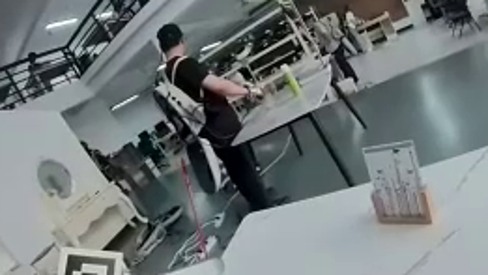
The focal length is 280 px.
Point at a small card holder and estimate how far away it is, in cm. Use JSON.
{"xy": [397, 184], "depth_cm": 46.3}
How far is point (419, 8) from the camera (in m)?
4.697
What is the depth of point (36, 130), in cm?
314.6
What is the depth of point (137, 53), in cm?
450.8
